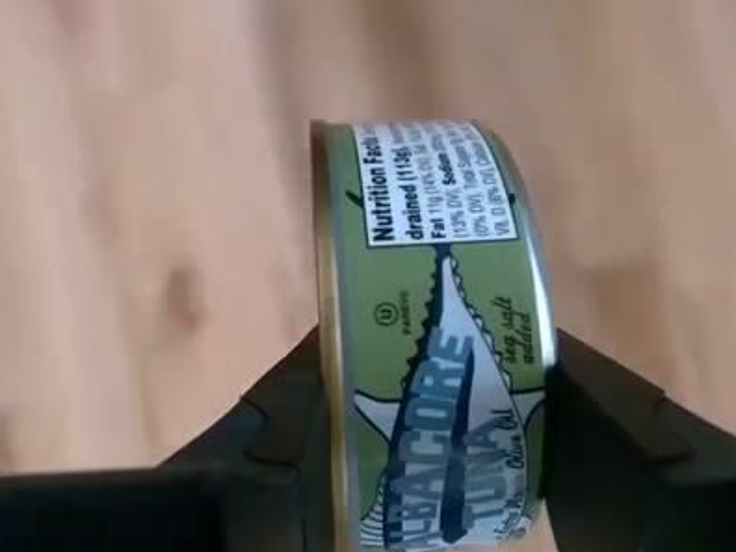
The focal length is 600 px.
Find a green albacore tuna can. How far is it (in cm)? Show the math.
Pixel: (439, 339)
Opposite edges: (321, 345), (553, 329)
Apparent size = √((553 − 321)² + (345 − 329)²) = 233 px
Physical size ≈ 3.3 cm
Depth = focal length × physical size / apparent size = 600 × 3.3 / 233 = 8.5 cm
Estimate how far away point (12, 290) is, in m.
0.303
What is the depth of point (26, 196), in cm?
30.7
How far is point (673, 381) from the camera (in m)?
0.289
